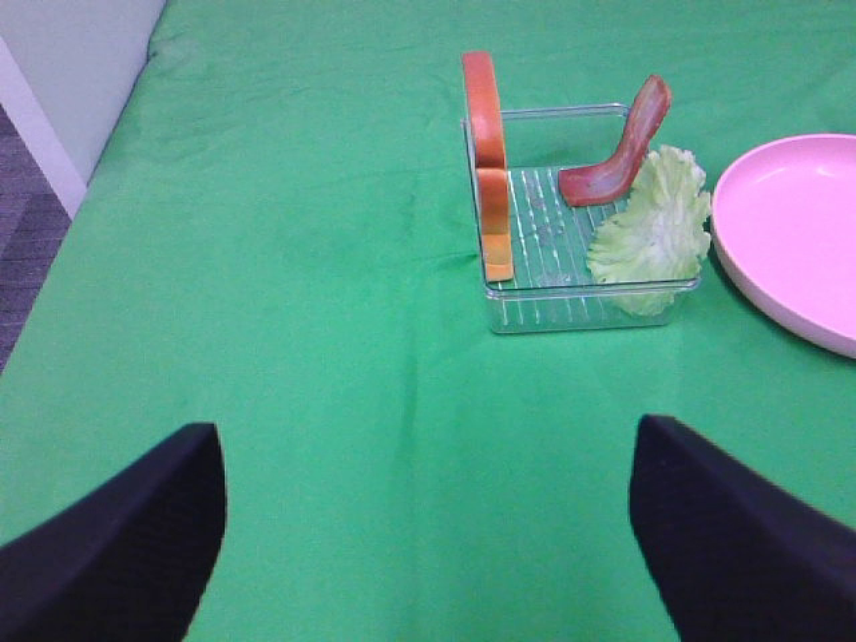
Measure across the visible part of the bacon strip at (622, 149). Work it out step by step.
True size ≈ 10.4 cm
Edge pixels: (570, 205), (670, 99)
Size in the image = √((670 − 570)² + (205 − 99)²) = 146 px
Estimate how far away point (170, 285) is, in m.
0.482
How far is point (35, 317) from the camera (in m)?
0.466
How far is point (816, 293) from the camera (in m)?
0.446
